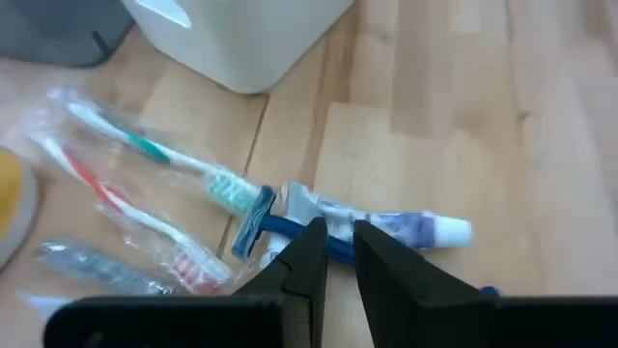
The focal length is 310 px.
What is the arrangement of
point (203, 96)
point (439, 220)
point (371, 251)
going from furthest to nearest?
point (203, 96)
point (439, 220)
point (371, 251)

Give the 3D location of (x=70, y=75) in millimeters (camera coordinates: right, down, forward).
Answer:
(-190, -79, 242)

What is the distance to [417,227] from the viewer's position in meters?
0.168

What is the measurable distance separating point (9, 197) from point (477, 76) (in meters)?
0.317

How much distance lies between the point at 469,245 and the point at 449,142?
71mm

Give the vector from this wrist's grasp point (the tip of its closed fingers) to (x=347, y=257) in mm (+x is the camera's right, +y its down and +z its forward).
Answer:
(9, 24, 57)

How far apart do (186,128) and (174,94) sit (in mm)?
34

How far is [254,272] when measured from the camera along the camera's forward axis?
0.566 feet

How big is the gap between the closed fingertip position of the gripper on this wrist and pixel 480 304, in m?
0.071

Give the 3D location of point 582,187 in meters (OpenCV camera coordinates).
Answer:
(0.175, 0.007, 0.199)

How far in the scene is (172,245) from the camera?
0.587 feet

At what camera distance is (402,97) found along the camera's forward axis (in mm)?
233

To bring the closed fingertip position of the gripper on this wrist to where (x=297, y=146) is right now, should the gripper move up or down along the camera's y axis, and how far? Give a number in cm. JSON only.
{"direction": "up", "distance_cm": 4.0}

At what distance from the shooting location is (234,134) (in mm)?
217

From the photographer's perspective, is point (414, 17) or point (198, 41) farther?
point (414, 17)

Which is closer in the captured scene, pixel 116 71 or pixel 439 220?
pixel 439 220

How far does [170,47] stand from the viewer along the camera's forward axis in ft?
0.759

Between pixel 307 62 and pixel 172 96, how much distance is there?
0.107 m

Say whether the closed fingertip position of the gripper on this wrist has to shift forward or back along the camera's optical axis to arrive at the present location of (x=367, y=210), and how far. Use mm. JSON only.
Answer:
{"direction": "forward", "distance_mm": 82}

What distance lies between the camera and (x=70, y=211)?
192mm

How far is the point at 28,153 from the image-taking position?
210mm

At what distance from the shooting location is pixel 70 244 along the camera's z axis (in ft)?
0.581

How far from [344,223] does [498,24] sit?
0.235m

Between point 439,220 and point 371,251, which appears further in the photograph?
point 439,220

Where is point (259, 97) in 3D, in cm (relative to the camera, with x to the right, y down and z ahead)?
(-3.9, -5.9, 23.2)

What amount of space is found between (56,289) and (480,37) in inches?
13.76

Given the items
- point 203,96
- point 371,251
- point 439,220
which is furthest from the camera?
point 203,96
